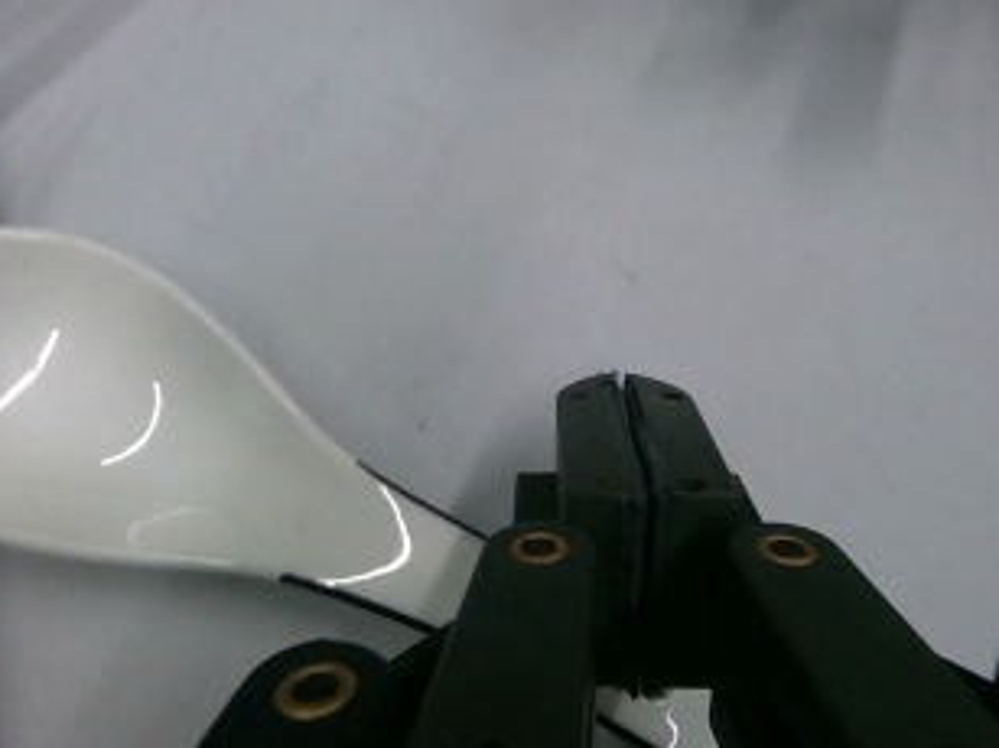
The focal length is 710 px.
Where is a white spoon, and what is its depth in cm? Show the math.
Location: (109, 424)
Edge pixels: (144, 563), (194, 301)
Span in pixels = sqrt((194 - 144)^2 + (563 - 301)^2) = 267 px
Actual span ≈ 3.9 cm
Depth = focal length * actual span / span in pixels = 710 * 3.9 / 267 = 10.4 cm
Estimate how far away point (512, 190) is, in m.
0.144
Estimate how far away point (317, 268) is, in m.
0.131
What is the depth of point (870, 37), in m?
0.180
